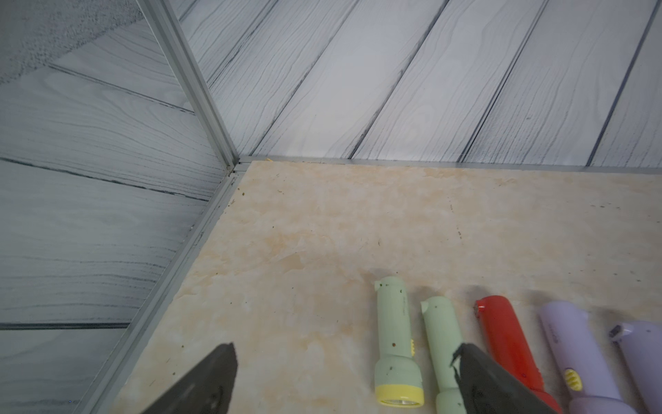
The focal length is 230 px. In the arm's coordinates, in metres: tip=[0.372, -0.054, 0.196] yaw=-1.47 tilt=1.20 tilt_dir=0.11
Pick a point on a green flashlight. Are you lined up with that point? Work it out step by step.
Green flashlight: at (398, 380)
Spot straight below the gripper: (345, 403)
Offset right in the picture ≈ 0.049 m
Offset up in the picture ≈ 0.012 m
Picture right, in the arm's axes = (cos(yaw), sin(yaw)) = (cos(-1.47), sin(-1.47)) = (0.101, -0.995)
Picture up, in the arm's axes = (-sin(yaw), cos(yaw)) = (0.995, 0.101)
Move = offset right × picture right + offset up × picture up = 0.049 × (0.101, -0.995) + 0.012 × (0.995, 0.101) = (0.017, -0.048) m
New position = tip + move = (0.372, -0.054) + (0.017, -0.048) = (0.389, -0.102) m
Length of the move = √(0.017² + (-0.048)²) = 0.051 m
Lined up (within 0.02 m)? 0.051 ≥ 0.02, so no
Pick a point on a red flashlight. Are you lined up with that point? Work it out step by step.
Red flashlight: at (495, 314)
Spot straight below the gripper: (345, 403)
Offset right in the picture ≈ 0.168 m
Offset up in the picture ≈ 0.070 m
Picture right, in the arm's axes = (cos(yaw), sin(yaw)) = (cos(-1.47), sin(-1.47)) = (0.101, -0.995)
Picture up, in the arm's axes = (-sin(yaw), cos(yaw)) = (0.995, 0.101)
Move = offset right × picture right + offset up × picture up = 0.168 × (0.101, -0.995) + 0.070 × (0.995, 0.101) = (0.087, -0.160) m
New position = tip + move = (0.372, -0.054) + (0.087, -0.160) = (0.459, -0.214) m
Length of the move = √(0.087² + (-0.160)²) = 0.182 m
Lined up (within 0.02 m)? 0.182 ≥ 0.02, so no
